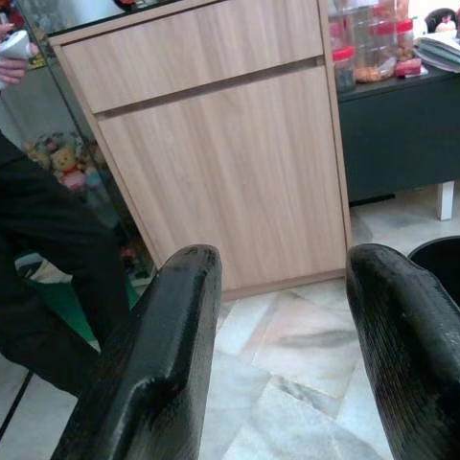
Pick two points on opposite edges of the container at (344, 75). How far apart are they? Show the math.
Actual span: about 10.7 cm
Edge pixels: (344, 48), (344, 91)
Span in pixels = 91 - 48 = 43 px
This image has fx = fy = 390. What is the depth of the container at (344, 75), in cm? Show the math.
Distance from the camera = focal length * actual span / span in pixels = 390 * 10.7 / 43 = 97.0 cm
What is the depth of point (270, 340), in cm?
108.3
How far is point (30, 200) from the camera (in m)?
0.78
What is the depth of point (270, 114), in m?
0.90
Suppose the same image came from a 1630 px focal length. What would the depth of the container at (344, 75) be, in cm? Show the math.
Distance from the camera = focal length * actual span / span in pixels = 1630 * 10.7 / 43 = 405.6 cm
